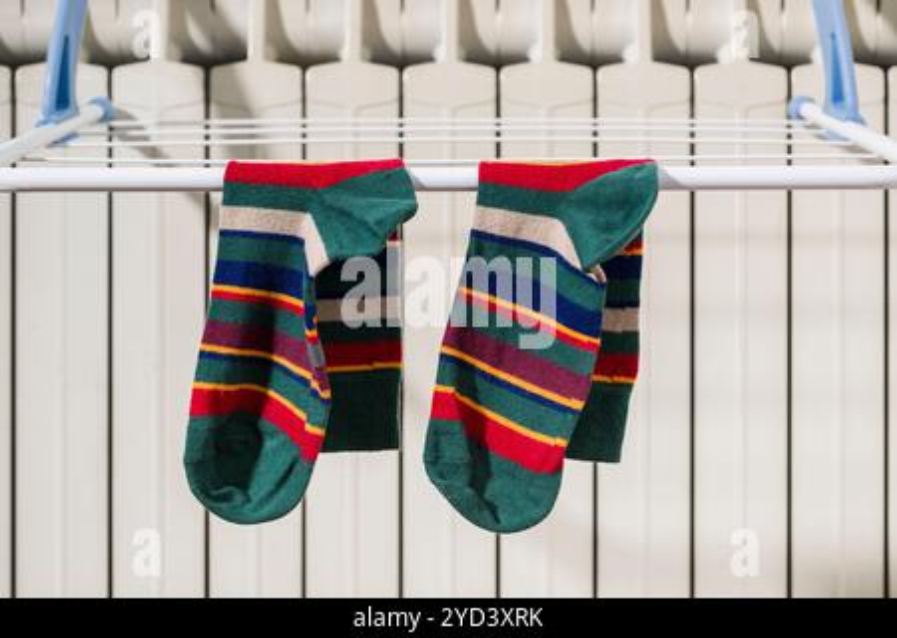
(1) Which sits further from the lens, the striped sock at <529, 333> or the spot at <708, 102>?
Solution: The spot at <708, 102>.
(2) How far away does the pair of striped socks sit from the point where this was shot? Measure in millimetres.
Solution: 888 mm.
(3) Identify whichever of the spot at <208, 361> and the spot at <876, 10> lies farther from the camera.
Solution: The spot at <876, 10>.
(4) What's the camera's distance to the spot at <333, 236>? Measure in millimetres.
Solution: 832 mm.
